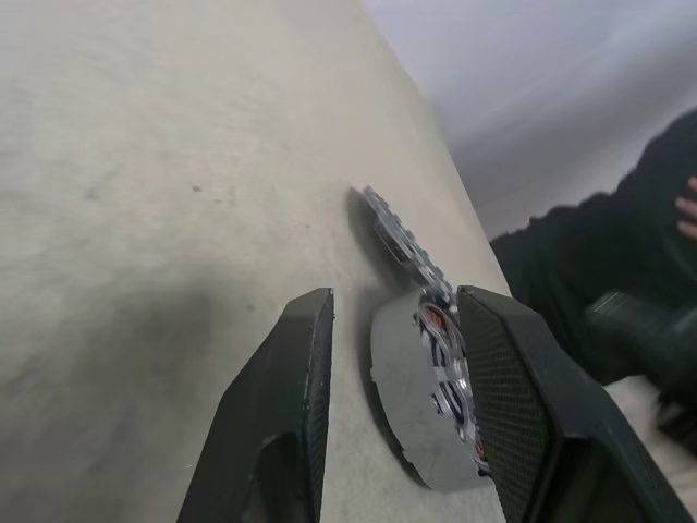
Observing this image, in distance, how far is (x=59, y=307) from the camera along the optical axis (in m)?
0.08

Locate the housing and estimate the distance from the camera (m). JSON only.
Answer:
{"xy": [431, 402], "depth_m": 0.159}

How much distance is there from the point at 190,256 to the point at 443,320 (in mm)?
133

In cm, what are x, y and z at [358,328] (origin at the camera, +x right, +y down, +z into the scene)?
(0.5, 2.8, 18.8)

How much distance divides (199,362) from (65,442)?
0.04 meters

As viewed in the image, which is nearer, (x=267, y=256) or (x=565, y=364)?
(x=565, y=364)

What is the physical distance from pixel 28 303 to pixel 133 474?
0.04 meters

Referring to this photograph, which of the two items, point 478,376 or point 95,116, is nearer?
point 478,376

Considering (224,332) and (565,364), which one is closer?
(565,364)

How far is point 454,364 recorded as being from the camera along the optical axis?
0.18 m

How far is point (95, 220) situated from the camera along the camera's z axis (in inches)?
3.94

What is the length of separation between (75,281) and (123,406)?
28 millimetres

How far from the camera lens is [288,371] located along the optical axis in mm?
70

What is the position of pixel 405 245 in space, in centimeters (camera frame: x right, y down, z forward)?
(3.1, -1.0, 23.1)

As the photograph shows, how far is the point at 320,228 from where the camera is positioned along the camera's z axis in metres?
0.20

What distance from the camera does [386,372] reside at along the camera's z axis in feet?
0.56

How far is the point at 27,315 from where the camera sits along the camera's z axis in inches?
3.10

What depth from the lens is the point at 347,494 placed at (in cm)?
13.0
